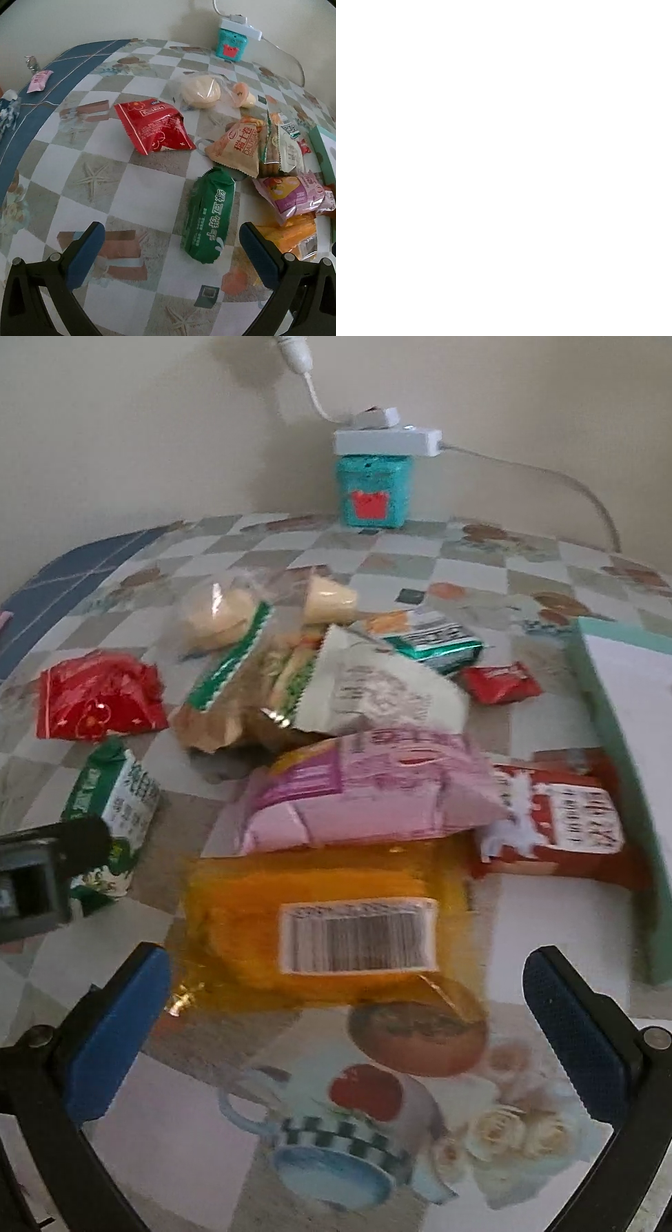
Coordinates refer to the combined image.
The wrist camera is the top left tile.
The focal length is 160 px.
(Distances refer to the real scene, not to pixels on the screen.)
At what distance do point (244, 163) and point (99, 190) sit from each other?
0.516 ft

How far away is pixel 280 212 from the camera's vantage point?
123 mm

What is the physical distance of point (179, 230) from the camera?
14.6 cm

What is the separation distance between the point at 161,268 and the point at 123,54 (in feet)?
1.497

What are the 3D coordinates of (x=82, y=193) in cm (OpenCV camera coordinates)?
(-9.5, 2.7, 15.8)

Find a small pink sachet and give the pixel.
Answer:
[39,80]

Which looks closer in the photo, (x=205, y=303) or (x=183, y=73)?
(x=205, y=303)

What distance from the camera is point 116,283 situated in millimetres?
116

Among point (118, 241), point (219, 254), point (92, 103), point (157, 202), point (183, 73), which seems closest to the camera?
point (219, 254)

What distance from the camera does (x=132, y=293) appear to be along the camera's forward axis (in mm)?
112

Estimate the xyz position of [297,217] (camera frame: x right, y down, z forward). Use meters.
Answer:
(0.142, 0.052, 0.125)

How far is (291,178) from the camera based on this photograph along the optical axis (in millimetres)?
137

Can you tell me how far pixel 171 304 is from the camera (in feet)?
0.356

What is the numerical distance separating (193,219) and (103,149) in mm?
135

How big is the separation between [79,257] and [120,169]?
11.9 cm

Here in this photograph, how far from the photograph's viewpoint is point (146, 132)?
14.7 centimetres

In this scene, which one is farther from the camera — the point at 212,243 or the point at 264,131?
the point at 264,131

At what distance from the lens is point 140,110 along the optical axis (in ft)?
0.509

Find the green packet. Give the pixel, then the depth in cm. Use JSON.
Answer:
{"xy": [208, 214], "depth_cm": 11.2}

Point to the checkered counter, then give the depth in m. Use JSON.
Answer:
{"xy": [125, 191], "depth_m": 0.162}

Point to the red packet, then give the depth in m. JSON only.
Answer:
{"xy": [154, 127], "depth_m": 0.149}
